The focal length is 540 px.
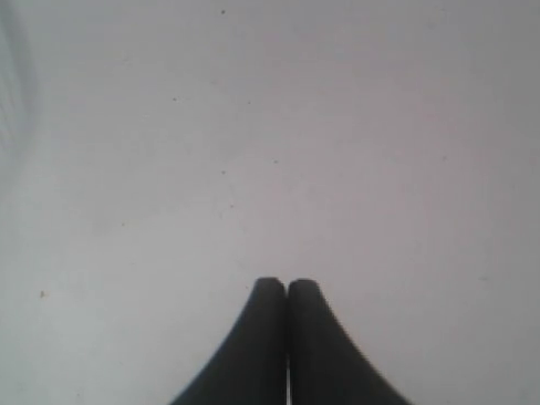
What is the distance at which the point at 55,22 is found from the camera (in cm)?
27.1

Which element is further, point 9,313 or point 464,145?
point 9,313

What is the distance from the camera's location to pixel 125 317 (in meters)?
0.302

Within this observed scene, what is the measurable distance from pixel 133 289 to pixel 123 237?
2.9 cm

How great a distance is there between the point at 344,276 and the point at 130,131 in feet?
0.441

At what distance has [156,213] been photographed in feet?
0.946

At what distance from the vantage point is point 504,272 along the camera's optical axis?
28.1 centimetres

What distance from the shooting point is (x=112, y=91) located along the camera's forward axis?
0.906 ft

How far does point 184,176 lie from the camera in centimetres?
28.3

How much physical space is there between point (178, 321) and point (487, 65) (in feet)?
0.675

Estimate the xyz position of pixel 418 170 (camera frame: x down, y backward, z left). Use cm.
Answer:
(-1.6, -27.3, -7.5)

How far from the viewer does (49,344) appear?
12.14 inches

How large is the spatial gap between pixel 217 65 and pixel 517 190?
0.162 meters

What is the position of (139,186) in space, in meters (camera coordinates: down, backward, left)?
(-0.008, -0.286, 0.068)

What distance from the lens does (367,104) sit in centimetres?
26.8

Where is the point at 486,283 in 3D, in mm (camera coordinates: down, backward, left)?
(42, -283, -112)

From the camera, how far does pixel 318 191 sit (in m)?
0.280

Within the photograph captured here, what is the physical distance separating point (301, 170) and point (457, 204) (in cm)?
8.1

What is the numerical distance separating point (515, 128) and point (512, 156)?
0.014 metres
